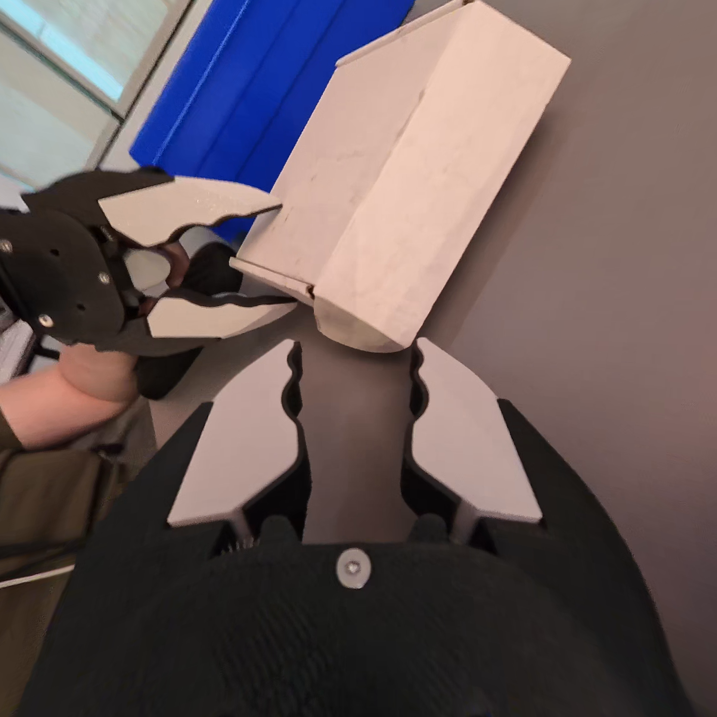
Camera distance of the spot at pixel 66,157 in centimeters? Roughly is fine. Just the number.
198
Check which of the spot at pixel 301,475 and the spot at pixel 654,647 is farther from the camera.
spot at pixel 301,475
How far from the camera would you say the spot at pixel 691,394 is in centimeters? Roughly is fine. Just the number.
10
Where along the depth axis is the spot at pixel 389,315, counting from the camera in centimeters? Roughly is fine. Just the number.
14
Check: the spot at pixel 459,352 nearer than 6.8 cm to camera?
No.
